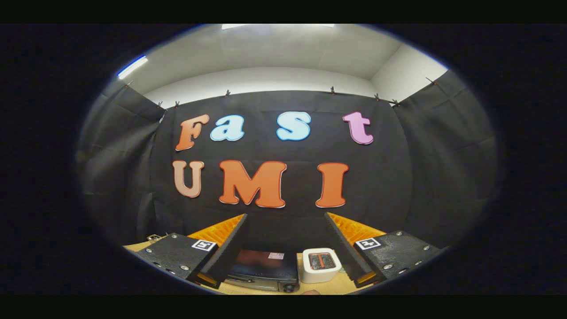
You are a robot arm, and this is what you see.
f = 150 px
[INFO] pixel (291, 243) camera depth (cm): 71
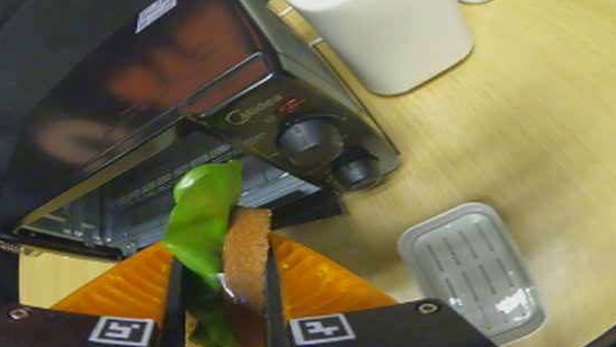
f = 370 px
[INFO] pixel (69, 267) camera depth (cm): 49
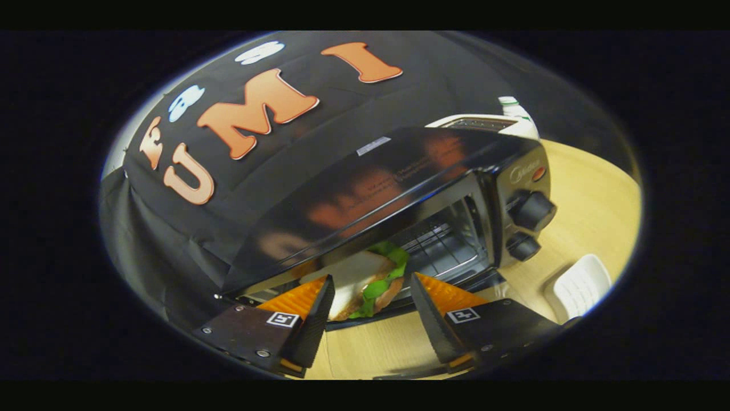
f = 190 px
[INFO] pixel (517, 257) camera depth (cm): 13
